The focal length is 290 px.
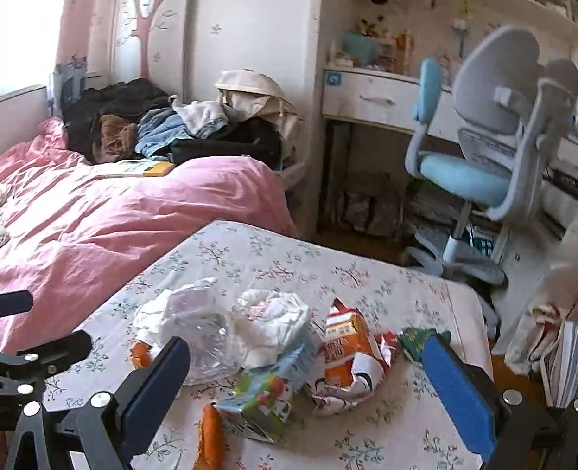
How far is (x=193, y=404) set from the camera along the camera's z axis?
0.225 m

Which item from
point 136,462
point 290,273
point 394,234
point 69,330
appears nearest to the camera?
point 136,462

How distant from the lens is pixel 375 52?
1.074 meters

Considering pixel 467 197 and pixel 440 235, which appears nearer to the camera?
pixel 467 197

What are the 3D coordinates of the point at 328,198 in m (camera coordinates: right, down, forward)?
(0.190, -0.175, 1.360)

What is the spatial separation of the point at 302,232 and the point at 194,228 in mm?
794

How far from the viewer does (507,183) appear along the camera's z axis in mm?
535

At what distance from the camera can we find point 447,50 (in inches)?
42.35

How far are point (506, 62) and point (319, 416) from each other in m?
0.770

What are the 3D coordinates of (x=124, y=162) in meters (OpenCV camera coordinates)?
(-0.542, -0.249, 0.809)

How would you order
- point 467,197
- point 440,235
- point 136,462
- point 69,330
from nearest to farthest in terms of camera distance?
point 136,462 → point 69,330 → point 467,197 → point 440,235

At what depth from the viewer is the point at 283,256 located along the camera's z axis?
1.463ft

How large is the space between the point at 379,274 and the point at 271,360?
9.74 inches

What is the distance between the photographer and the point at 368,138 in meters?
1.474

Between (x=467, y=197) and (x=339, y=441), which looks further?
(x=467, y=197)

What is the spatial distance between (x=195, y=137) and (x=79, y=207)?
47.3cm

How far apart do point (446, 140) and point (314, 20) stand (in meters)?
0.650

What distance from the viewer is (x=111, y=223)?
0.433 m

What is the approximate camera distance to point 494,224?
3.679 feet

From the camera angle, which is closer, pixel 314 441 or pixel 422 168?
pixel 314 441

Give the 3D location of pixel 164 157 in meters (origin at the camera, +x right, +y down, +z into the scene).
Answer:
(-0.400, -0.255, 0.834)

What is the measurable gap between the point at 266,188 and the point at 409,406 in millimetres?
573

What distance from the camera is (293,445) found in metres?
0.197
